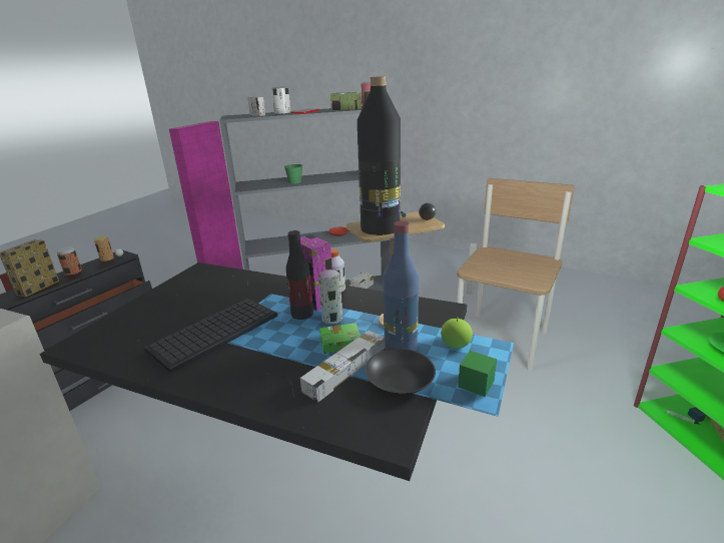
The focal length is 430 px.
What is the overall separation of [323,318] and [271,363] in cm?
19.0

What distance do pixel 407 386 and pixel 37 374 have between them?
122.5 cm

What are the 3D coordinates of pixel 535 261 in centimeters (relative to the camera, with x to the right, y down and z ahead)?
(90.0, -4.8, 225.5)

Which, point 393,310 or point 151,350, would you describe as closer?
point 393,310

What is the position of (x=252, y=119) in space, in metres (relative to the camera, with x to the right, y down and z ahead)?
(-0.462, -0.641, 1.785)

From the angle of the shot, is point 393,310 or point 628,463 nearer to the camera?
point 393,310

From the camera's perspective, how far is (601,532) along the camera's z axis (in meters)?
1.434

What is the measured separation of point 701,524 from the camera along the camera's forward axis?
145.4 cm

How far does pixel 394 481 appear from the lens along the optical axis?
1620 mm

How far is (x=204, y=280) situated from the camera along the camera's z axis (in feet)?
4.426

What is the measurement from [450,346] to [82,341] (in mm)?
905

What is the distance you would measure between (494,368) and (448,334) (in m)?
0.135

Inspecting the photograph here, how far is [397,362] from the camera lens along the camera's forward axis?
929mm

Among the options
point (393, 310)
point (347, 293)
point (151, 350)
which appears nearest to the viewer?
point (393, 310)

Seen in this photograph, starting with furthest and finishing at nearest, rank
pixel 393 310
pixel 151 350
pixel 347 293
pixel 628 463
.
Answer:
pixel 628 463, pixel 347 293, pixel 151 350, pixel 393 310

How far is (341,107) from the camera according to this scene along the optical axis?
192.3 centimetres

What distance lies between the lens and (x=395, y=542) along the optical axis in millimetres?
1414

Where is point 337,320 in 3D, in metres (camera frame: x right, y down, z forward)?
(-0.061, 0.124, 1.082)

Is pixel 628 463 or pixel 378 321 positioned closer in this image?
pixel 378 321

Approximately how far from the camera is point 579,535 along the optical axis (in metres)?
1.426

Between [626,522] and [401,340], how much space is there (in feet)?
3.859

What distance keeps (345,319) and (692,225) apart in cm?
134.1

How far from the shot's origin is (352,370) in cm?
90.0
